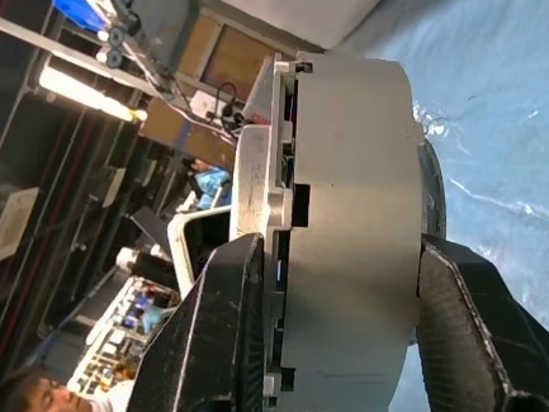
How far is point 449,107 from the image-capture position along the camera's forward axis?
459mm

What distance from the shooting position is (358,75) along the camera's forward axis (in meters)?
0.108

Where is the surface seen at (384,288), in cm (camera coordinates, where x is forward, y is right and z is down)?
(9.0, 2.0, 1.5)

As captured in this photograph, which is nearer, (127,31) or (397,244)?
(397,244)

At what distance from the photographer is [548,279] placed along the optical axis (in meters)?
0.258

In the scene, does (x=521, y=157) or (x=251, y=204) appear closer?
(x=251, y=204)

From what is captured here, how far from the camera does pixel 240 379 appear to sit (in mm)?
63

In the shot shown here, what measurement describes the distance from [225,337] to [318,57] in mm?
72

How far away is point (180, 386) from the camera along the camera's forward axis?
0.062m

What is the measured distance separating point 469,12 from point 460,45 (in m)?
0.043

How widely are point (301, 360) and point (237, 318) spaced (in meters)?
0.032

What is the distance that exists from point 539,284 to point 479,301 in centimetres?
22.3

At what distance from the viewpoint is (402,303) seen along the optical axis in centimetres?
9.1

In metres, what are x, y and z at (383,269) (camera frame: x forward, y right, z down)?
(0.090, 0.020, 0.011)

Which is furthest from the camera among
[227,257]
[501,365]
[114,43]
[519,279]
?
[114,43]

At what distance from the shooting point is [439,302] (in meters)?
0.081

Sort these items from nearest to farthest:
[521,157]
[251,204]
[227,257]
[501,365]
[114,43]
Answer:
1. [501,365]
2. [227,257]
3. [251,204]
4. [521,157]
5. [114,43]

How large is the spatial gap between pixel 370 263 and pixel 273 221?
0.063 feet

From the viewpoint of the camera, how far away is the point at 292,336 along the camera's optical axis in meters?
0.094

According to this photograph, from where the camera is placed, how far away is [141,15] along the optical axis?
763 millimetres

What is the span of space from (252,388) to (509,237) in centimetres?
27.4

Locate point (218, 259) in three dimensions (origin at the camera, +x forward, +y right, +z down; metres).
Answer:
(0.084, -0.009, 0.009)

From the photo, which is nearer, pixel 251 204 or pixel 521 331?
pixel 521 331
